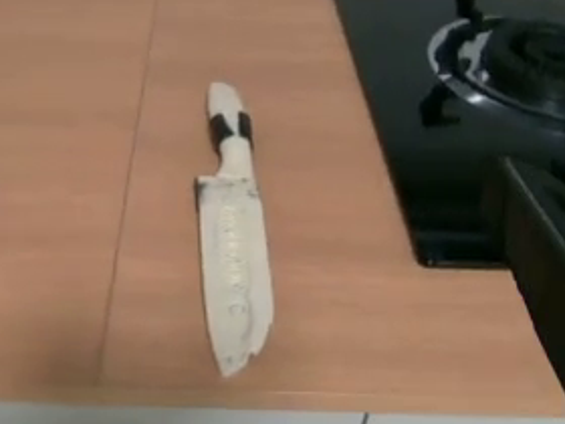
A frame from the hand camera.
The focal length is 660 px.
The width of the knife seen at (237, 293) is 39 mm.
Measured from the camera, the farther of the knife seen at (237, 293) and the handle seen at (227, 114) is the handle.
